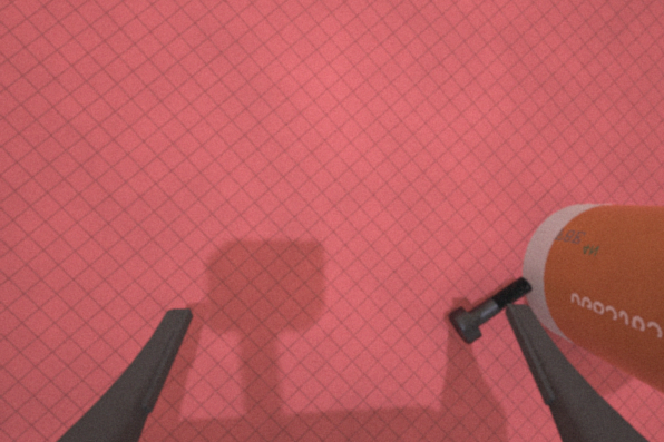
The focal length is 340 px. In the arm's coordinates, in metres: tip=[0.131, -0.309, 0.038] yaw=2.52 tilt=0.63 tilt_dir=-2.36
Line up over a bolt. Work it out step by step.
Bolt: at (487, 310)
Going straight down, the gripper lands at: (341, 283)
Error right in the image ≈ 0.064 m
Error up in the image ≈ -0.012 m
Image right, in the arm's axes = (cos(yaw), sin(yaw)) = (cos(2.52), sin(2.52)) = (-0.813, 0.582)
Image up, in the arm's axes = (-sin(yaw), cos(yaw)) = (-0.582, -0.813)
Move = error right · image right + error up · image up = 0.064 · (-0.813, 0.582) + (-0.012) · (-0.582, -0.813) = (-0.045, 0.047) m
New position = tip + move = (0.131, -0.309) + (-0.045, 0.047) = (0.086, -0.262) m
Length of the move = √((-0.045)² + 0.047²) = 0.065 m
Lined up before moving (within 0.02 m)? 0.065 ≥ 0.02, so no
